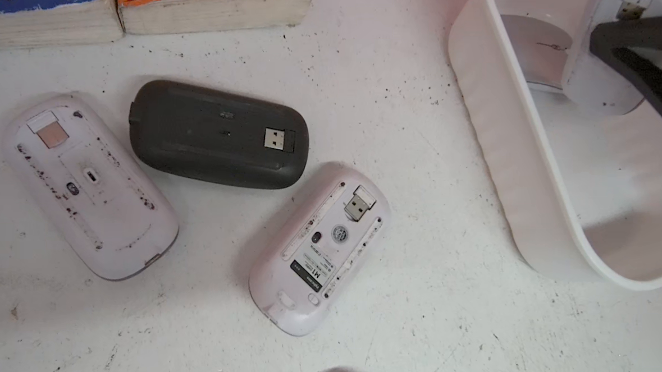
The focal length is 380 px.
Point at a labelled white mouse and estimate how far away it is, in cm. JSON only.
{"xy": [113, 214], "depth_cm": 21.1}
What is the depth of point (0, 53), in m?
0.239
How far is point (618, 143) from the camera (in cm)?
33.8
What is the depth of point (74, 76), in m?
0.248
